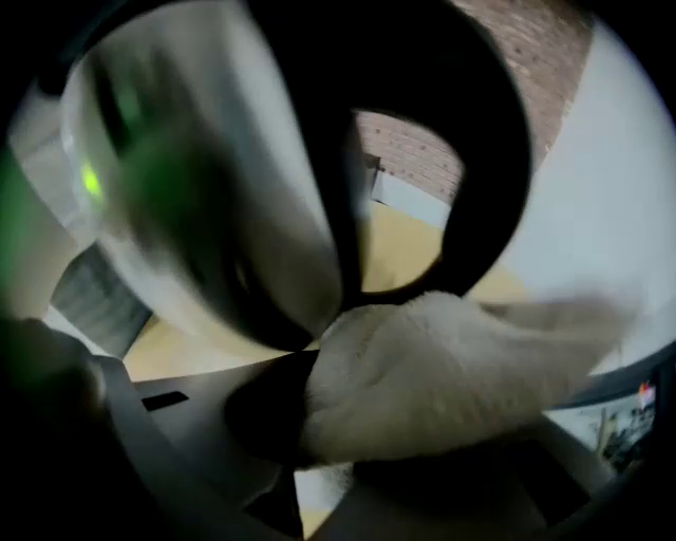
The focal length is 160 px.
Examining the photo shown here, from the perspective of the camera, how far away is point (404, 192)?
1.34m

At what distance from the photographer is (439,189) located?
1123 millimetres

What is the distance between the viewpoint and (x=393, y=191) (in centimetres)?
138.8

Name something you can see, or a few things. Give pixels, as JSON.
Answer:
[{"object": "cloth", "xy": [454, 371]}]
